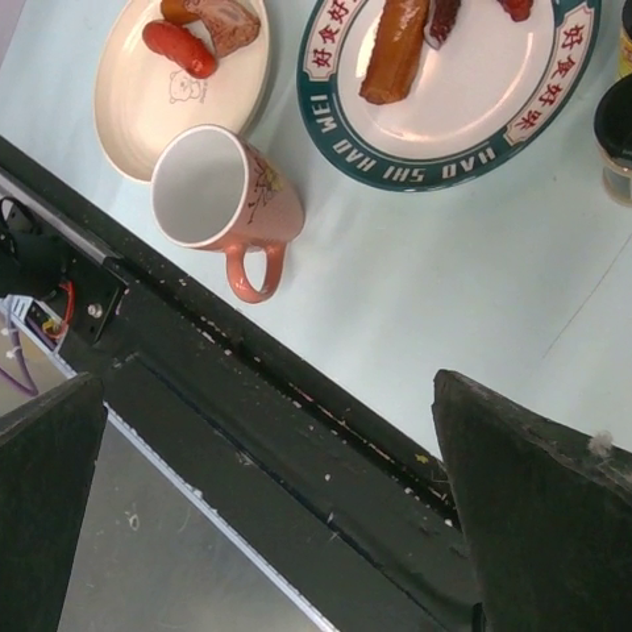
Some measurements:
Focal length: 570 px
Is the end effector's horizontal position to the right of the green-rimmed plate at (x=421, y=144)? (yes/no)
No
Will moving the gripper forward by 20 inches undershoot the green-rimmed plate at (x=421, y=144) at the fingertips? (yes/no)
No
